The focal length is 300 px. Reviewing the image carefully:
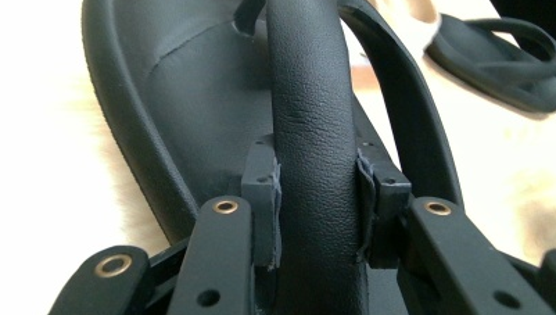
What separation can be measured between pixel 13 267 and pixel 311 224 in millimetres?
140

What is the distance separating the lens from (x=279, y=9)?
9.4 cm

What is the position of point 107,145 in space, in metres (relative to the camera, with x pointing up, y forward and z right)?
(0.007, 0.172, -0.097)

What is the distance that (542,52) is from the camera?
0.436 metres

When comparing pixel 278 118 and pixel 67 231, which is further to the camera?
pixel 67 231

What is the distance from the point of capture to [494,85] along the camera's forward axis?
37.4 cm

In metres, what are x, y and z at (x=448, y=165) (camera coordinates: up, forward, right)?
(-0.005, 0.165, 0.095)

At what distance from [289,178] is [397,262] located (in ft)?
0.124

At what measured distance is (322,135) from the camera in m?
0.088

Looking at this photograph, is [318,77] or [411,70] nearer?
[318,77]

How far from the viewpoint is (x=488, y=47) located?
1.267 ft

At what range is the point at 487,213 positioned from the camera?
297 millimetres

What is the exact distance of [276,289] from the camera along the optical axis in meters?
0.086

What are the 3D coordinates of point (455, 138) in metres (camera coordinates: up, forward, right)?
(0.021, 0.325, 0.194)

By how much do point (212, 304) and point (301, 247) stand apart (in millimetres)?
39

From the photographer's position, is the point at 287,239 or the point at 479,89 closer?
the point at 287,239

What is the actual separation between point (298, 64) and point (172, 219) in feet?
0.202

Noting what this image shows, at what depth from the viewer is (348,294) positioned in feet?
0.281

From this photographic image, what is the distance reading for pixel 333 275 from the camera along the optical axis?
0.280ft

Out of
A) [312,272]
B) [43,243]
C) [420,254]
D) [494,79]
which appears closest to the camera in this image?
[420,254]

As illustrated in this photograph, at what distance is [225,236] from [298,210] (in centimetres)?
3.0

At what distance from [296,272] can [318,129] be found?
0.042 meters

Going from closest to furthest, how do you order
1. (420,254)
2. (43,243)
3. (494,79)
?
(420,254) → (43,243) → (494,79)
